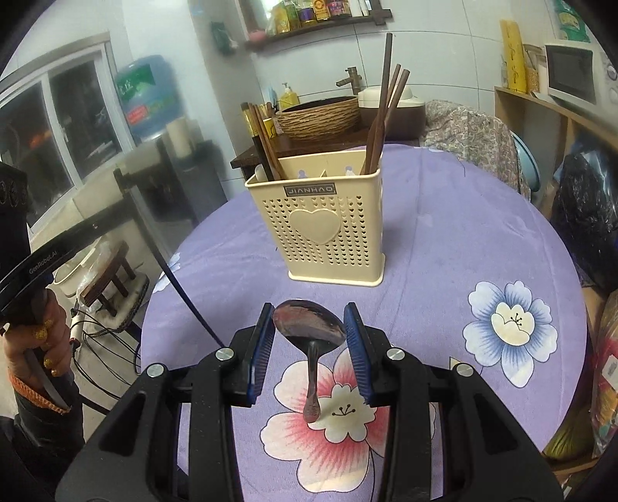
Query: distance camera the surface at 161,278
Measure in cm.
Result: Approximately 41.4 cm.
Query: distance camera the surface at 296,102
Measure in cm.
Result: Approximately 110.0 cm.
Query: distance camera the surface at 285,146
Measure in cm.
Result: Approximately 92.2 cm.
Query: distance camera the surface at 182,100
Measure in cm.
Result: Approximately 86.3 cm.
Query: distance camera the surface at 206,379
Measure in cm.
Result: Approximately 6.2 cm.
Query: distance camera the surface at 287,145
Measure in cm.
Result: Approximately 93.6 cm.
